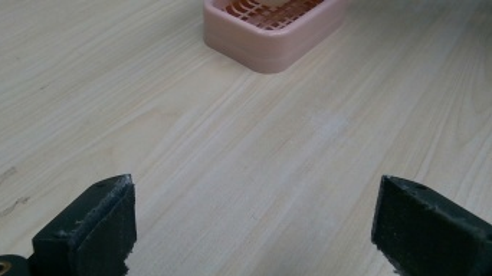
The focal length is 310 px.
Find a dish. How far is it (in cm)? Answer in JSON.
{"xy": [275, 32], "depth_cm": 22.9}
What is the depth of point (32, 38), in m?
0.284
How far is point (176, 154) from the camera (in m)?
0.206
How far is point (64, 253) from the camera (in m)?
0.063
